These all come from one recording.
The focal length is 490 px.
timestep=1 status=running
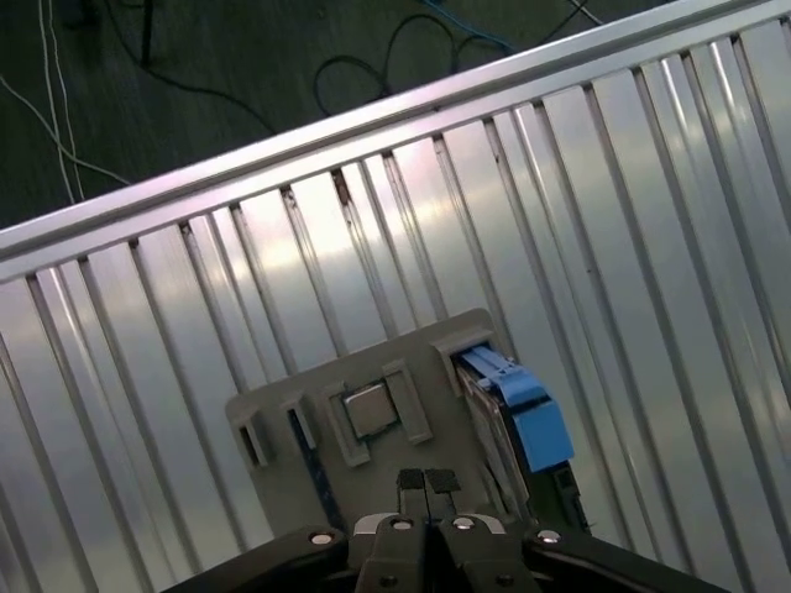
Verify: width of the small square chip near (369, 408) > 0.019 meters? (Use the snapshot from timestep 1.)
Yes
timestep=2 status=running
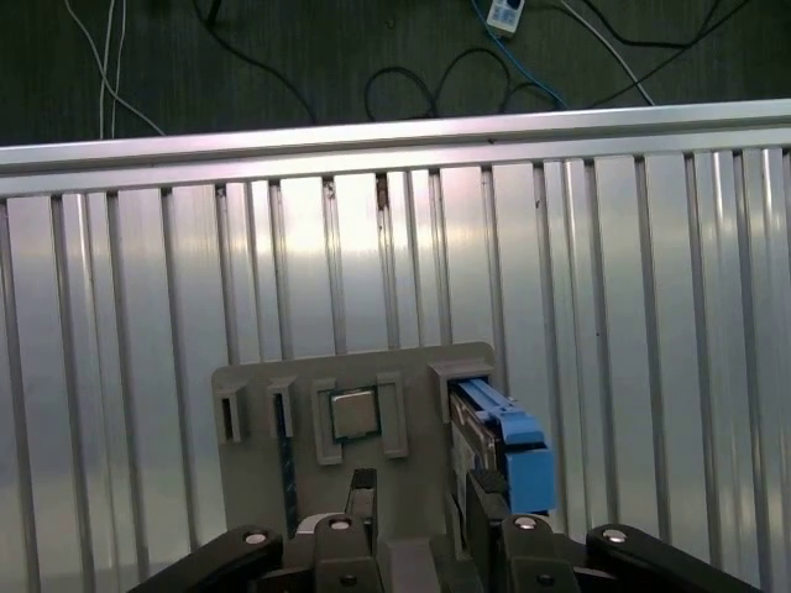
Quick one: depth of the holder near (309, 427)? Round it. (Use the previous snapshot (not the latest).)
0.34 meters
